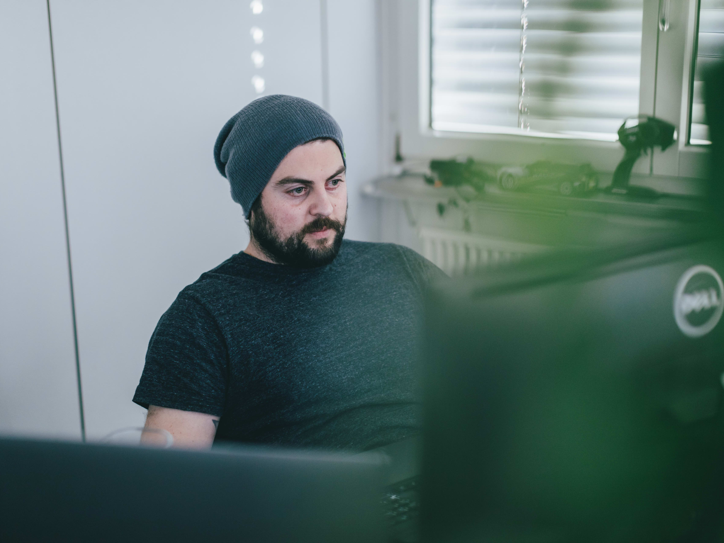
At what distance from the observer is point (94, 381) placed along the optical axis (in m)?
2.03

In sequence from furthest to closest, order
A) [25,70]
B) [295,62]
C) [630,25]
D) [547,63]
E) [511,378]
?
[295,62]
[25,70]
[511,378]
[630,25]
[547,63]

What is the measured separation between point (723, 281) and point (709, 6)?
237mm

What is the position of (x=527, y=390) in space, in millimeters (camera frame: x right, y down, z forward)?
(90, 64, 401)

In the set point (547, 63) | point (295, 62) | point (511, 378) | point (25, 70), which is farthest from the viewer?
point (295, 62)

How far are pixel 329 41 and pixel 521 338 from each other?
2.18 metres

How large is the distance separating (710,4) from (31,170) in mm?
1874

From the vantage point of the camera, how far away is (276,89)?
7.57 ft

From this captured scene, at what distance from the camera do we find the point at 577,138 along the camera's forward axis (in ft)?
0.85

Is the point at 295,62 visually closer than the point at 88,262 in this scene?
No

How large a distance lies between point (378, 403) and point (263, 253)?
0.38 m

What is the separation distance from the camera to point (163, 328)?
1307mm

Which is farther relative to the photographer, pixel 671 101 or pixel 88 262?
pixel 88 262

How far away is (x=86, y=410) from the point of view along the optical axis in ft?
6.64

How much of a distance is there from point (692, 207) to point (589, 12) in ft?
0.36

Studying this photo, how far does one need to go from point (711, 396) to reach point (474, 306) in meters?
0.19

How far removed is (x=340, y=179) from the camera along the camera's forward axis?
152 centimetres

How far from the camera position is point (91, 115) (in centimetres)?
194

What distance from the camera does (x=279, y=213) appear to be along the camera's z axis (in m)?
1.46

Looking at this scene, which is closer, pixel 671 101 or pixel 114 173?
pixel 671 101

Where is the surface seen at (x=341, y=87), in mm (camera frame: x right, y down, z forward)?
(-70, -621, 2482)

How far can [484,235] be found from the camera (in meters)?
2.16

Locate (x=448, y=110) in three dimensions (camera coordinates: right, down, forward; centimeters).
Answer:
(29, -54, 246)
